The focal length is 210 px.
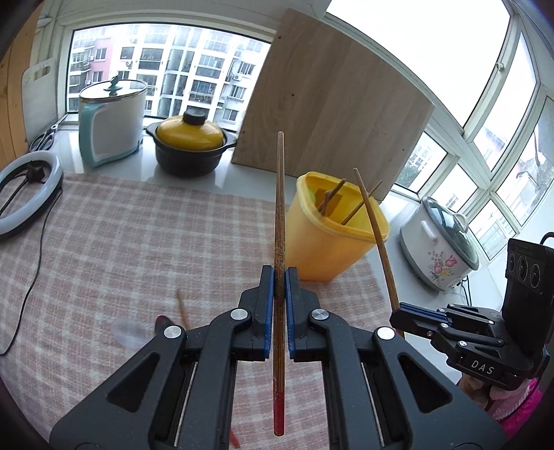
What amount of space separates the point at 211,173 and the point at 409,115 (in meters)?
0.600

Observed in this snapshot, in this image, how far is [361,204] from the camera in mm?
332

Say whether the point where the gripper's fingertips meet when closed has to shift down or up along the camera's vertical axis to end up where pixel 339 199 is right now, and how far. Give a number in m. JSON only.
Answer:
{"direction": "up", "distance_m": 0.067}

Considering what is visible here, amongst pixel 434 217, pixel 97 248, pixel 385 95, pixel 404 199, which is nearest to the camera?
pixel 97 248

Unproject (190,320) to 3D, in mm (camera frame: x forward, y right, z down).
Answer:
(230, -110, 128)

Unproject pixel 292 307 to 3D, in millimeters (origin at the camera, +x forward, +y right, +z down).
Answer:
(83, 6, 37)

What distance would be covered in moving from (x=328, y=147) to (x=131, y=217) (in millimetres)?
488

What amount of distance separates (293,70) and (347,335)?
1.630 feet

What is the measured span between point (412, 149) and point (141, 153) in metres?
0.807

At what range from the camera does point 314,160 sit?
1.841 feet

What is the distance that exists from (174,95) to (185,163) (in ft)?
0.919

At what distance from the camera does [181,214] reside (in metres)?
0.340

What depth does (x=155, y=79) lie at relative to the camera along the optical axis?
16.52 inches

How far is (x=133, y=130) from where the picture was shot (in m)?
0.354

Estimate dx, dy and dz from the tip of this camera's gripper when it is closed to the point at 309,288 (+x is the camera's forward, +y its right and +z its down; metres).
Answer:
(0.205, 0.051, 0.080)

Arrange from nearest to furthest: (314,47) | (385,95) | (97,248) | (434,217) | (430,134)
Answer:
1. (97,248)
2. (314,47)
3. (434,217)
4. (385,95)
5. (430,134)

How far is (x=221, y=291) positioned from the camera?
0.908 ft

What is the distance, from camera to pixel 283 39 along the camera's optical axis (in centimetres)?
34.1

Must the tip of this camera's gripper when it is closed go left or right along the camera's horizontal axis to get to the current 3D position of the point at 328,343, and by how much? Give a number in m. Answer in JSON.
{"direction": "right", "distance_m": 0.018}

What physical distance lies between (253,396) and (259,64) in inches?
26.75

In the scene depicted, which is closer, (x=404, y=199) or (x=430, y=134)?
(x=430, y=134)

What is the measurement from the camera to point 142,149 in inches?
16.57

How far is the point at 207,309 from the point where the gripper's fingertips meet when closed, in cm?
17.4

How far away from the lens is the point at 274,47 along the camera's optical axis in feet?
1.157

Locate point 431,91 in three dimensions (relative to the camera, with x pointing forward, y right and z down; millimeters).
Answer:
(541, 583, -481)

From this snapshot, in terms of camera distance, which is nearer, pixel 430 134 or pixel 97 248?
pixel 97 248

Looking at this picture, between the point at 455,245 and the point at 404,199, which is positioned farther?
the point at 404,199
